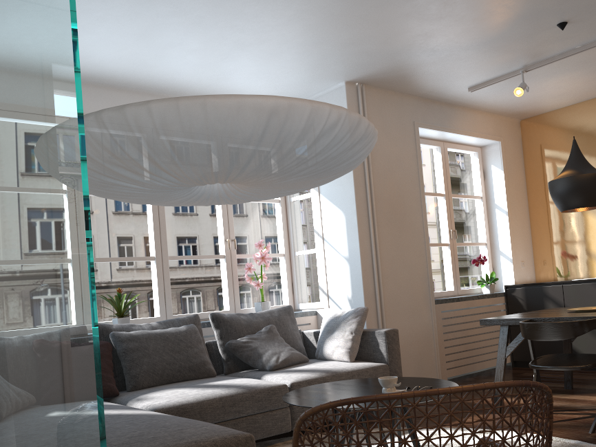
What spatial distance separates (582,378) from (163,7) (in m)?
4.64

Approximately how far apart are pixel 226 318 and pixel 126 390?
3.28 ft

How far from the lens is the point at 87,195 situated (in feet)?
2.74

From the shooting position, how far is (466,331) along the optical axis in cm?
605

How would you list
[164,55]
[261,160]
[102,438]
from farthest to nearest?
[164,55] > [261,160] > [102,438]

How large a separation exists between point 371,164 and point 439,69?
980 mm

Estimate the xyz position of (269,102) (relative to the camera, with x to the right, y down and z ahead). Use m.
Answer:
(-0.10, -0.41, 2.09)

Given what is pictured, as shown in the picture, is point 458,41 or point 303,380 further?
point 458,41

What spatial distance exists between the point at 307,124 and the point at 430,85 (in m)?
3.83

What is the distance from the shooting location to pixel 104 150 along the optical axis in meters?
2.19

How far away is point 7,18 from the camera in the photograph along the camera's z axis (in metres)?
1.10

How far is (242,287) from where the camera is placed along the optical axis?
53754mm

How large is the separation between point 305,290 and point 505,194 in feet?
84.0

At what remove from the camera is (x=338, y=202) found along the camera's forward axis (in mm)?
5469

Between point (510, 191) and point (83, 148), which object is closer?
point (83, 148)

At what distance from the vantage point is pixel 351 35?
449 cm

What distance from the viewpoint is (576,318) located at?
12.7 ft

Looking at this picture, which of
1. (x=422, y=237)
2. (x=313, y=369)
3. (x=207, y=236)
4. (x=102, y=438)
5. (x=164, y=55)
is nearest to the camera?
(x=102, y=438)

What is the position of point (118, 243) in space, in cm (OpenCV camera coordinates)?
(-1565, 179, 5305)

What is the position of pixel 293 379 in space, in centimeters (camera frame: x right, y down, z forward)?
(-3, 103, 393)

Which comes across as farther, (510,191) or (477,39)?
(510,191)

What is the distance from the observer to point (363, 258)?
5.26m

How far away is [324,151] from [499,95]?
4401 mm
